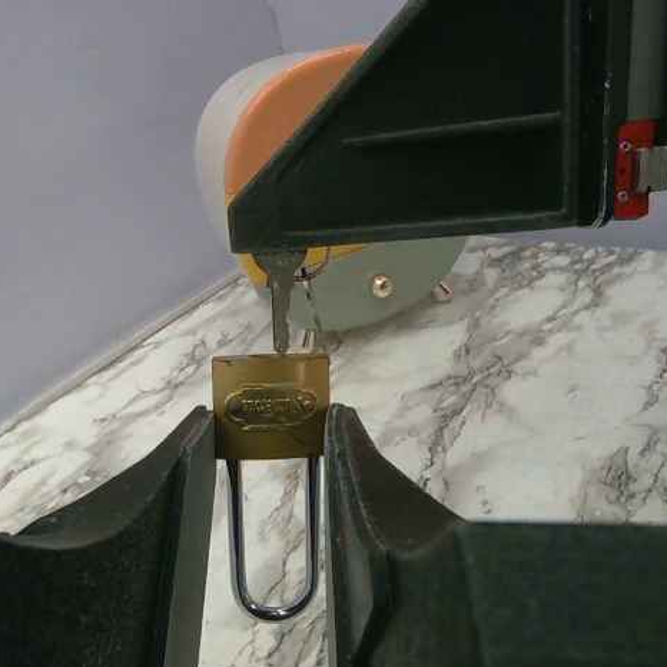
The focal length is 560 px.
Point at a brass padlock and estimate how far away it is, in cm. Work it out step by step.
Position in the image: (269, 397)
Opposite edges: (213, 408), (327, 404)
Apparent size = √((327 - 213)² + (408 - 404)²) = 114 px
True size ≈ 2.9 cm
Depth = focal length · true size / apparent size = 560 · 2.9 / 114 = 14.2 cm
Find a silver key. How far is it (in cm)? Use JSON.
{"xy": [279, 265], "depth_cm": 14.8}
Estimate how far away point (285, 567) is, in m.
0.35
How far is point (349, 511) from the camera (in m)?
0.08
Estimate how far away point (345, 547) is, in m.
0.08
